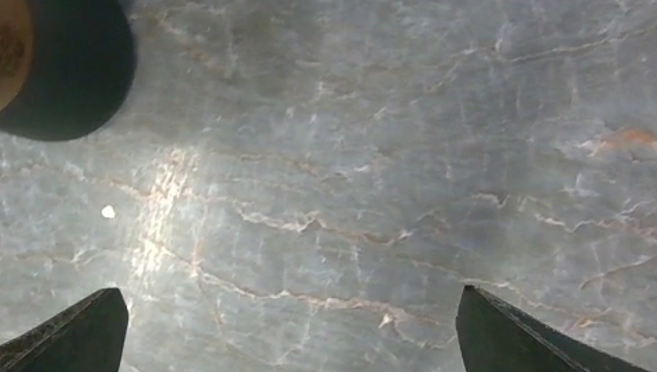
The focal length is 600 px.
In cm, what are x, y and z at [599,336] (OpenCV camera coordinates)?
(13.0, 7.3, 29.1)

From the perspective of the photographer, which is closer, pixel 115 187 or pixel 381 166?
pixel 381 166

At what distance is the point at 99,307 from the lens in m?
0.128

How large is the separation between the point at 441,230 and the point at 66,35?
0.634ft

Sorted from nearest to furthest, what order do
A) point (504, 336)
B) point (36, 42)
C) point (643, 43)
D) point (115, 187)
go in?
point (504, 336), point (36, 42), point (643, 43), point (115, 187)

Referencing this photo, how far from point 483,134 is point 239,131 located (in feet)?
0.389

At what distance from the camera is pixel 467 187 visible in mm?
292

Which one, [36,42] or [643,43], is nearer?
[36,42]

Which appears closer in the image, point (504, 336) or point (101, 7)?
point (504, 336)

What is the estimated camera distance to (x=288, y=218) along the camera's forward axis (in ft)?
1.001

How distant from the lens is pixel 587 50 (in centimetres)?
27.9

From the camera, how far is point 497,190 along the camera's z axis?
0.290 meters

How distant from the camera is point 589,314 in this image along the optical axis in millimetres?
290

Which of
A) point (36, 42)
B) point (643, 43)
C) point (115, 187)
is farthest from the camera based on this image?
point (115, 187)

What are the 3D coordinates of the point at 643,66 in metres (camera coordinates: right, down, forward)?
(0.139, -0.052, 0.276)

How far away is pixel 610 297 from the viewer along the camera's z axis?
0.288 m

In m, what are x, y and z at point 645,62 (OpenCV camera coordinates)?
(0.139, -0.054, 0.276)

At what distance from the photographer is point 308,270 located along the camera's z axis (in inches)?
12.08

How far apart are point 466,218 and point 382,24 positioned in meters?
0.100

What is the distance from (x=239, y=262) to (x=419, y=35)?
0.469 ft

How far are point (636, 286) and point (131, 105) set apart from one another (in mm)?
263

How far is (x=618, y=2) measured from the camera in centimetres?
27.5
